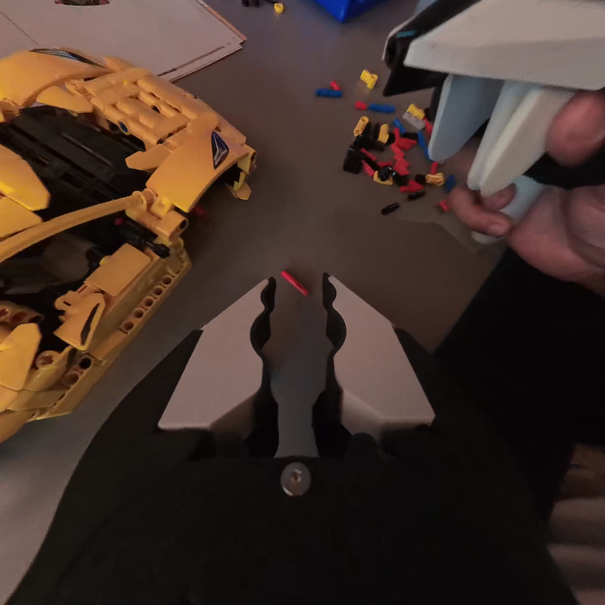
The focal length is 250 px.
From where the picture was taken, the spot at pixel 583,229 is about 13.4 cm away.
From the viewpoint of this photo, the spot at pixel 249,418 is 6.9 cm away.
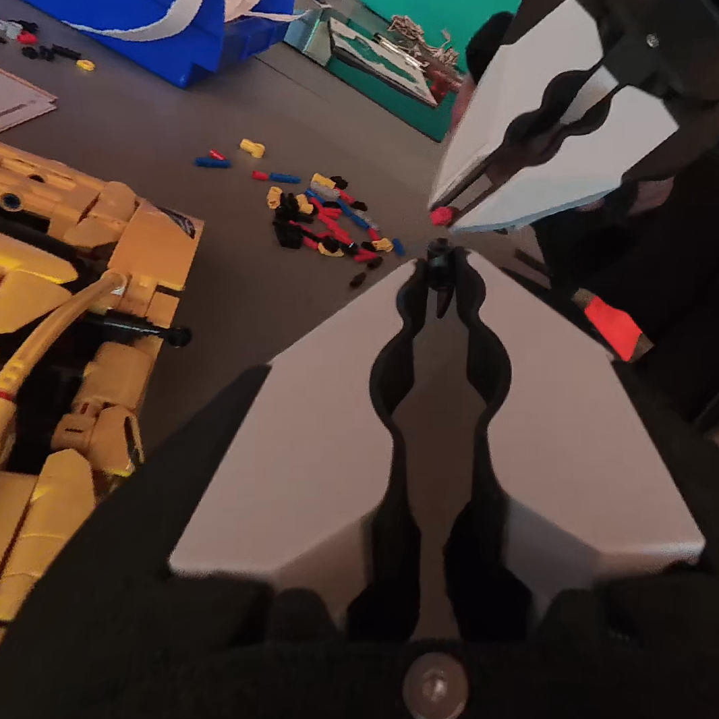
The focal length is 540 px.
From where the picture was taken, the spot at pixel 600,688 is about 5.0 cm away.
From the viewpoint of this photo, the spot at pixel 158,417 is 22.2 cm away.
